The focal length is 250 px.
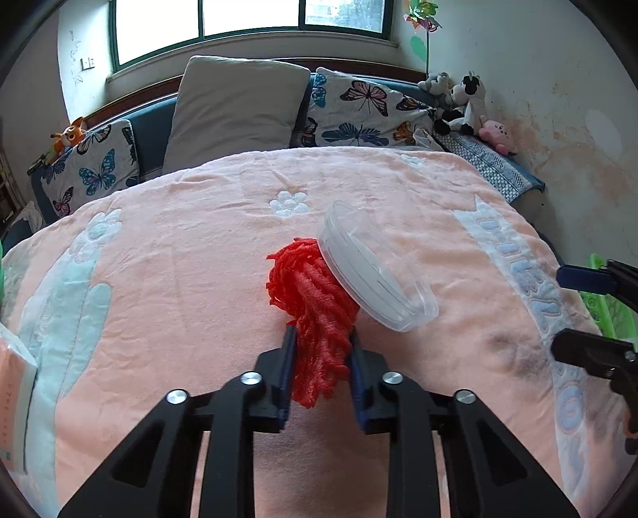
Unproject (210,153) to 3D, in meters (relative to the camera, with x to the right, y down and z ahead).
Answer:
(-0.382, -0.417, 0.739)

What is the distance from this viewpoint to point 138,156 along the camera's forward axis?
0.743m

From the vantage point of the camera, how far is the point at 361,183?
0.890 ft

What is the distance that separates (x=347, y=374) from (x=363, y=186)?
224 millimetres

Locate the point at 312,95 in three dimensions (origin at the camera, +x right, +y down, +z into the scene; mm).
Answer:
(-26, -701, 798)

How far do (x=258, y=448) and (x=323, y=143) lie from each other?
96.4 cm

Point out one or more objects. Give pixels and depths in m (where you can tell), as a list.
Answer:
- plain cushion [235,107]: 0.700 m
- clear plastic lid [375,271]
- bed [199,247]: 0.200 m
- window [251,15]

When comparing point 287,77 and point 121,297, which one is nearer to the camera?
point 121,297

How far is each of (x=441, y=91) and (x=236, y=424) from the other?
4.621 ft

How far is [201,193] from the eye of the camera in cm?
25.4

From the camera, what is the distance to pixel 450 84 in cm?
83.9

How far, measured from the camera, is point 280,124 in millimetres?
794

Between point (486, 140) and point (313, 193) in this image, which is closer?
point (313, 193)

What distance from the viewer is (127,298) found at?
0.163 meters

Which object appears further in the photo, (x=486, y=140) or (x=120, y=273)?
(x=486, y=140)

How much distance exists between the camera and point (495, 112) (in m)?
0.769

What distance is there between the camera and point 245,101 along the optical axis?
2.304ft

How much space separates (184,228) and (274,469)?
220mm
